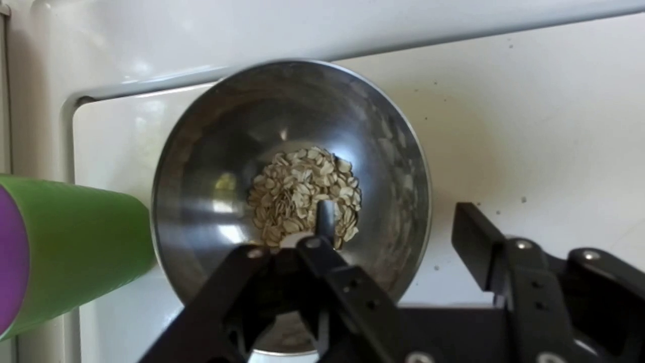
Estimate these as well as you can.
The estimated depth of the spot at pixel (176,89) from the camera is 24.0 cm.
Seen from the camera, the spot at pixel (390,89) lies at a depth of 21.3 cm.
The spot at pixel (602,346) and the spot at pixel (466,95) are 13.5 cm apart.
The range from the camera to the spot at pixel (212,64) is 23.7 cm.
In camera coordinates, the spot at pixel (451,54) has a depth of 20.7 cm.
Relative to the camera, the spot at pixel (466,95) sits at a depth of 20.4 cm.
From the viewpoint of this photo, the spot at pixel (468,290) is 19.8 cm away.
The spot at pixel (602,346) appears at a camera distance of 11.0 cm.
